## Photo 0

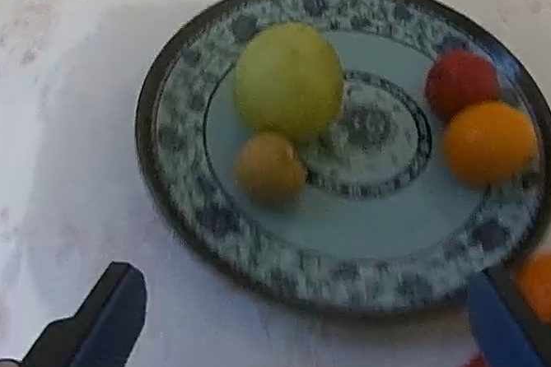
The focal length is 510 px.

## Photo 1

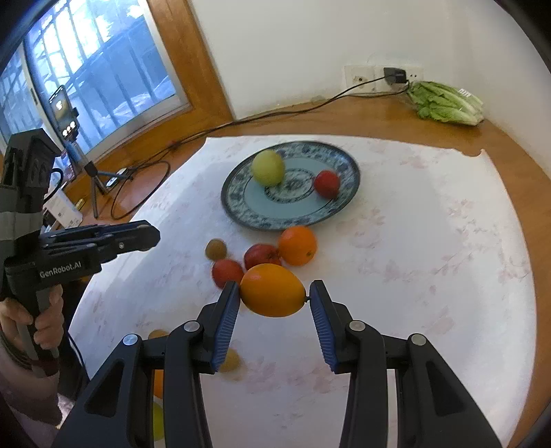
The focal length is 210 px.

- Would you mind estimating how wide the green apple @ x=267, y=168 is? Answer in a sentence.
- Width-wise, the green apple @ x=267, y=168 comes in at 1.7 in.
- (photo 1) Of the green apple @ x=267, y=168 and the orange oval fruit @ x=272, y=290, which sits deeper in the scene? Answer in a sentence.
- Between the green apple @ x=267, y=168 and the orange oval fruit @ x=272, y=290, the object deeper in the scene is the green apple.
